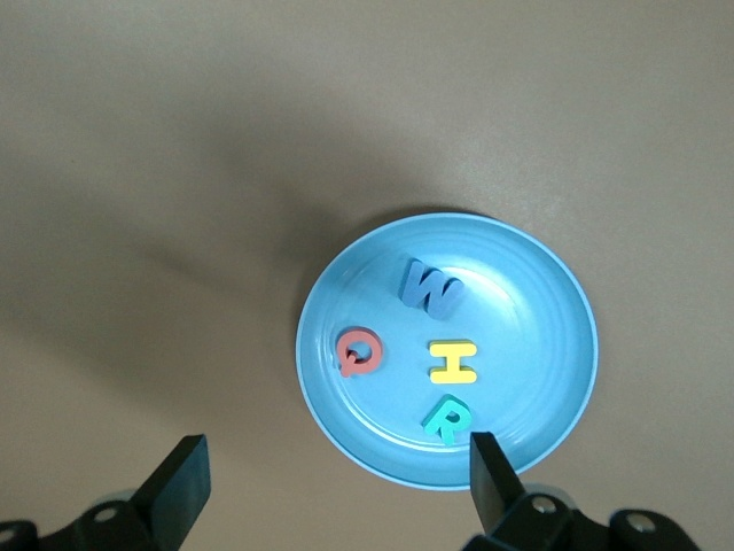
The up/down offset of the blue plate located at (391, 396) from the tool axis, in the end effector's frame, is 0.046 m down.
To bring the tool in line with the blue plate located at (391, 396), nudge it right.
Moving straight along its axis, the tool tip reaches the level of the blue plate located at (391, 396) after 0.155 m.
